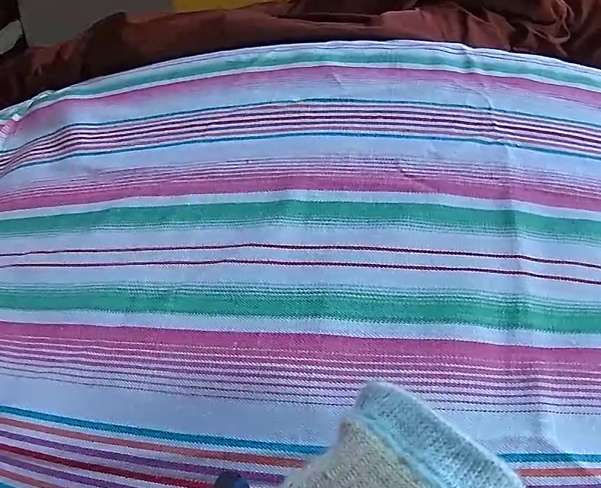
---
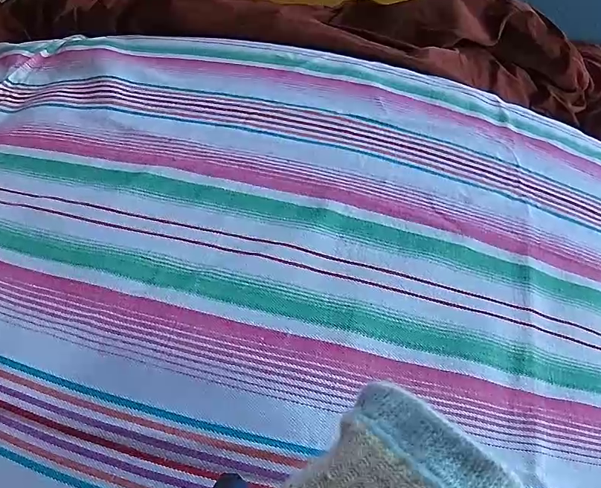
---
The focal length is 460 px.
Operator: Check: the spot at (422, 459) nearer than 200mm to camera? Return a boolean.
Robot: True
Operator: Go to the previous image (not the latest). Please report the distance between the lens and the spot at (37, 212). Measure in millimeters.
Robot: 230mm.
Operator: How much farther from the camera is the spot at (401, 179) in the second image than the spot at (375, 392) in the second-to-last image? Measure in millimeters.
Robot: 118mm.
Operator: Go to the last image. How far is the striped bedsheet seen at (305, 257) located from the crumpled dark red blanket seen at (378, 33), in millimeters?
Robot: 324mm.
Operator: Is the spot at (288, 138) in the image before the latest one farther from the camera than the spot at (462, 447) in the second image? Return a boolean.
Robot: True
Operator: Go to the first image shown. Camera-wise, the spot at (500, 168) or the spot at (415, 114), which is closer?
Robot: The spot at (500, 168).
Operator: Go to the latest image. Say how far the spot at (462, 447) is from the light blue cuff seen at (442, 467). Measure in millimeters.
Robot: 7mm.
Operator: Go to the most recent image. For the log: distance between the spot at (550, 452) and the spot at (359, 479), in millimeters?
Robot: 95mm.
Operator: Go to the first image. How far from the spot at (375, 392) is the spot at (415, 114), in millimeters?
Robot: 169mm.
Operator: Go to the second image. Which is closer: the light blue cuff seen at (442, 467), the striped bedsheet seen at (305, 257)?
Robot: The light blue cuff.
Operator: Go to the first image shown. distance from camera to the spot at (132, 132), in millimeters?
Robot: 260mm.
